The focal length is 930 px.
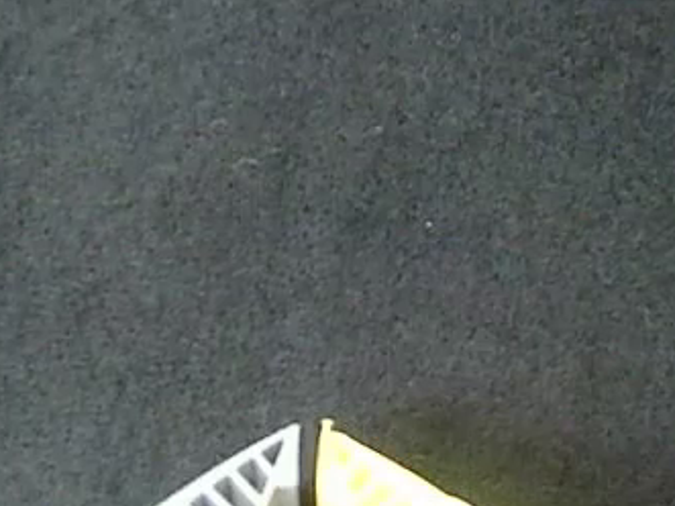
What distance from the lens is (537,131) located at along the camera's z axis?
155mm

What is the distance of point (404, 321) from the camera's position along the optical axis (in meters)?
0.148

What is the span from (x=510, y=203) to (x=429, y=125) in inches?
0.75

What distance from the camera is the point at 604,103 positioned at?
0.509ft

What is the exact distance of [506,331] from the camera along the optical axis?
0.481 feet

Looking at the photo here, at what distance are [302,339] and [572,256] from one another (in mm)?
45

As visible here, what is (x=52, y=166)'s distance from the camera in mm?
160

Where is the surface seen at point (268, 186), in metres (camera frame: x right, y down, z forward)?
(-0.012, -0.011, 0.156)

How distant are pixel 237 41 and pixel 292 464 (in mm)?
78

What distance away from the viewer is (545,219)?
15.1cm

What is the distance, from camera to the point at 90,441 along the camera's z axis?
5.78 inches

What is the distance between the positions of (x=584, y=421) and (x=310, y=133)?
0.065 meters

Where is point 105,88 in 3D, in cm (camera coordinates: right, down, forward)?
(-4.0, -2.8, 16.2)

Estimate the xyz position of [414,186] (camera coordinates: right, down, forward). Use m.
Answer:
(0.013, -0.011, 0.154)

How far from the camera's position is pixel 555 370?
0.144m

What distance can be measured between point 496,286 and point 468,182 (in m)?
0.018

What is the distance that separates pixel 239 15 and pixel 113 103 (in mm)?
27

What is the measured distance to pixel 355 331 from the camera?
148 mm
